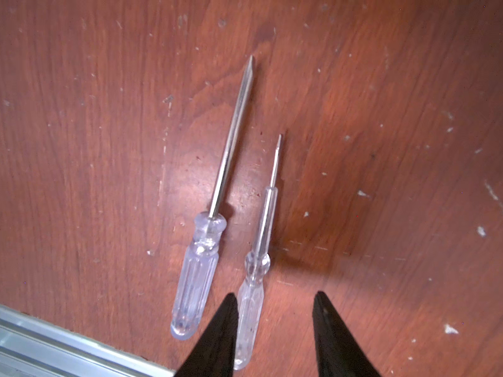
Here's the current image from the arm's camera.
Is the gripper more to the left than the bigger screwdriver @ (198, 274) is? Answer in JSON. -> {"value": false}
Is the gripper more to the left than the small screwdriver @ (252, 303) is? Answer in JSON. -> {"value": false}
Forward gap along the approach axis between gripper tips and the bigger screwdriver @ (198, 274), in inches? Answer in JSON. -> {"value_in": 0.8}
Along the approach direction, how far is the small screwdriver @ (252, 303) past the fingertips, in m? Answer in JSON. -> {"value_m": 0.016}
